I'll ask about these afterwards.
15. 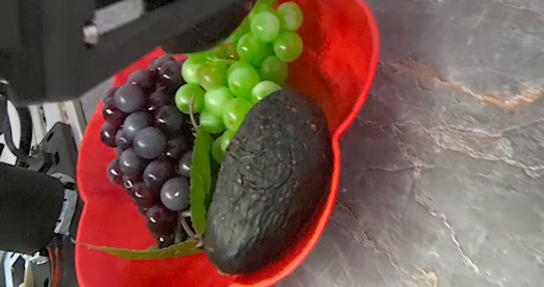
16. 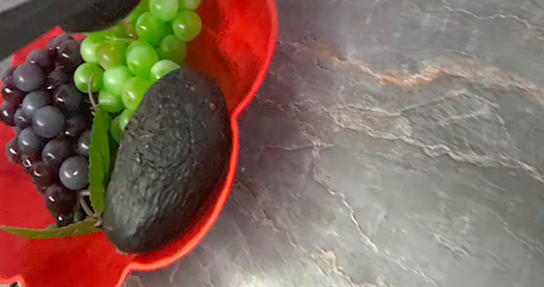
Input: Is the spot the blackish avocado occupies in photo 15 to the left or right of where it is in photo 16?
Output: right
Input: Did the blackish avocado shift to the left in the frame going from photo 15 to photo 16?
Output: yes
